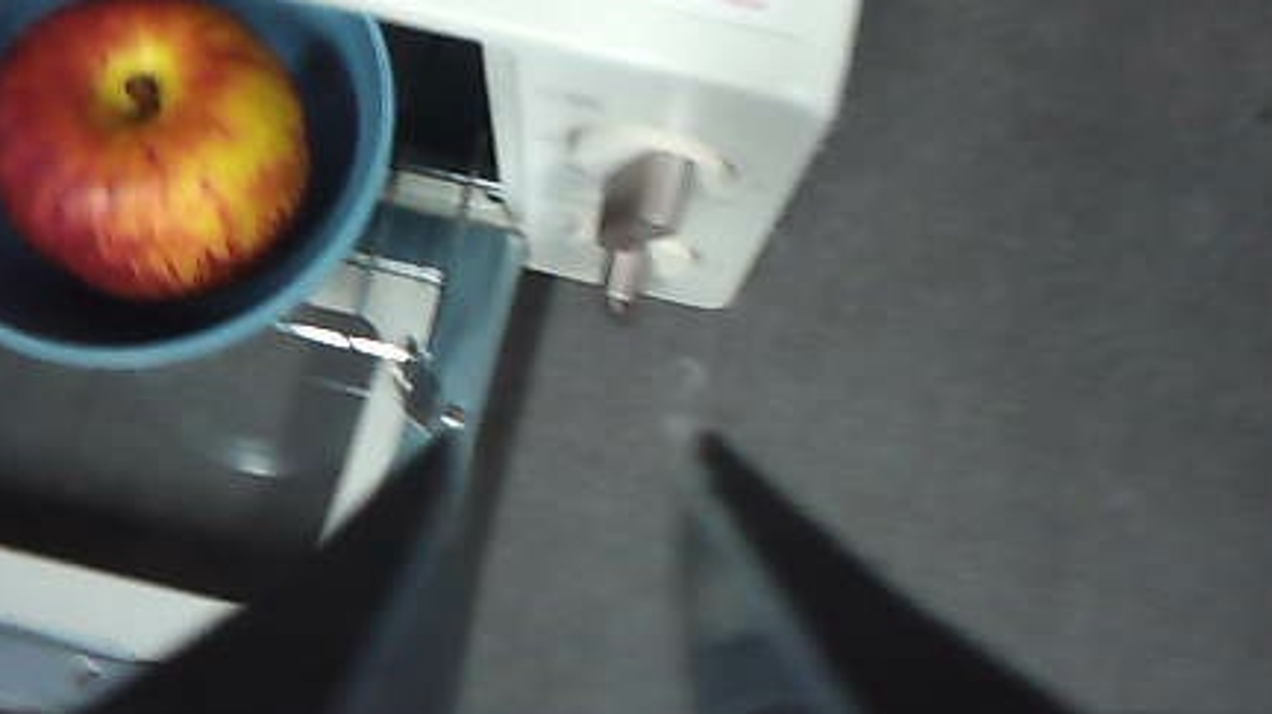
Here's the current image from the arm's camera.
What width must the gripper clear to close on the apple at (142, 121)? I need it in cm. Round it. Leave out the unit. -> 7
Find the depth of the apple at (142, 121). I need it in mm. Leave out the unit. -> 288
